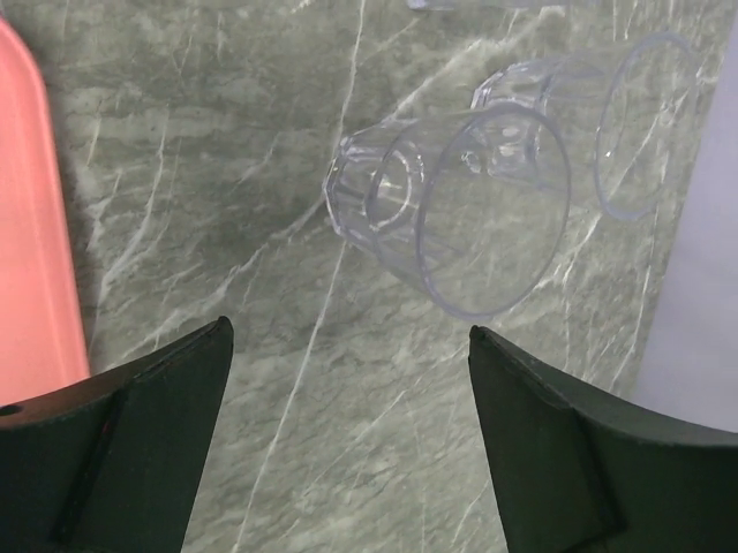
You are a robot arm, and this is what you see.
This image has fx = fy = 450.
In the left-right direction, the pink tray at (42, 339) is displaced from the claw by 12.4 centimetres left.
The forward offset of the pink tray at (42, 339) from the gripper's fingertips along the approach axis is 1.2 centimetres.
